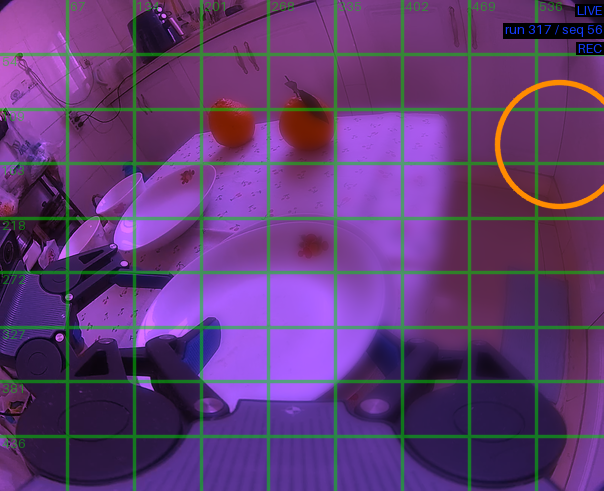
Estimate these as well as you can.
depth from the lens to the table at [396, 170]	30 cm
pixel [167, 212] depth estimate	41 cm
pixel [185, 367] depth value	7 cm
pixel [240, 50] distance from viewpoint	91 cm
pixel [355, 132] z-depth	38 cm
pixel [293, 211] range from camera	31 cm
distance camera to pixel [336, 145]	37 cm
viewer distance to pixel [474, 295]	70 cm
